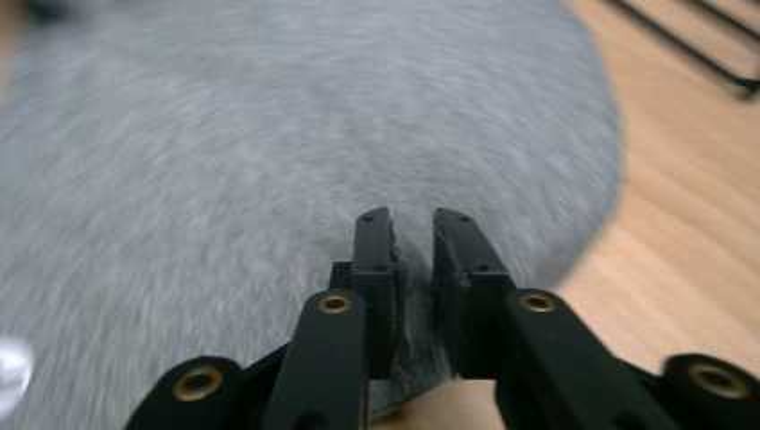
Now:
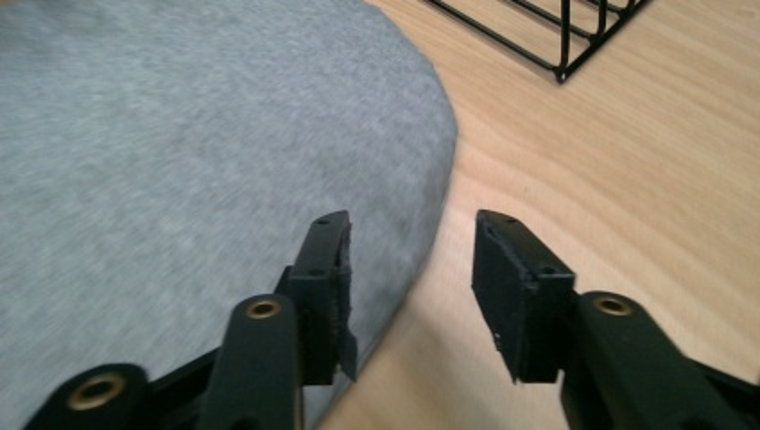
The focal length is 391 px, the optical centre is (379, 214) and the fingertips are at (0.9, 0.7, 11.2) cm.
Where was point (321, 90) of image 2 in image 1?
[474, 85]
